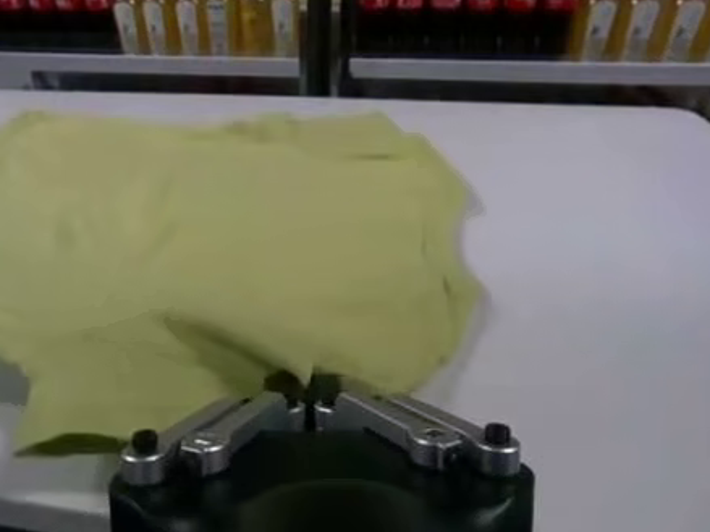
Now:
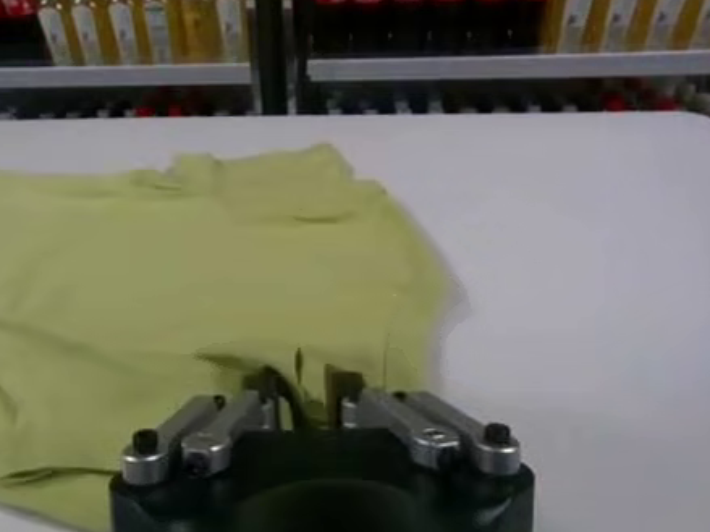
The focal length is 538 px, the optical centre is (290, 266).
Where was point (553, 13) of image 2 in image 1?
[579, 24]
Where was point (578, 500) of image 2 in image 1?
[526, 340]
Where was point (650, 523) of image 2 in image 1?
[573, 353]
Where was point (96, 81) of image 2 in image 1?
[159, 69]
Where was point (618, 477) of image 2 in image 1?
[557, 330]
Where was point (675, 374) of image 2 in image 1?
[613, 278]
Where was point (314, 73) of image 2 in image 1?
[356, 70]
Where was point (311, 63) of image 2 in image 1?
[353, 61]
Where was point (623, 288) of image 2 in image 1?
[589, 227]
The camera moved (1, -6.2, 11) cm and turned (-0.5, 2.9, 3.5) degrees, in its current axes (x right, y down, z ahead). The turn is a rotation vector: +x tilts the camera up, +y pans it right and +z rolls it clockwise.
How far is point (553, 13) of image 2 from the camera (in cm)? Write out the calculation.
Match in image 1: (579, 24)
Lens distortion: small
With the camera's turn undone = (579, 24) rotated by (0.5, -2.9, -3.5) degrees = (531, 8)
Parallax in x = 531 - 553 = -22 px
Pixels from centre = 531 - 290 = 241 px
Depth = (focal length · move right - pixels from centre · move ahead) / parallax = (538 · 1 - 241 · 11) / (-22) = (538 - 2651) / (-22) = -2113 / (-22) = 96.0 cm
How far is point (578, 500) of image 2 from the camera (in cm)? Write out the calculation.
Match in image 1: (526, 340)
Lens distortion: small
With the camera's turn undone = (526, 340) rotated by (0.5, -2.9, -3.5) degrees = (498, 320)
Parallax in y = 320 - 500 = -180 px
Pixels from centre = 320 - 266 = 54 px
Depth = (focal length · move down - pixels from centre · move ahead) / parallax = (538 · (-6.2) - 54 · 11) / (-180) = (-3335.6 - 594) / (-180) = -3929.6 / (-180) = 21.8 cm
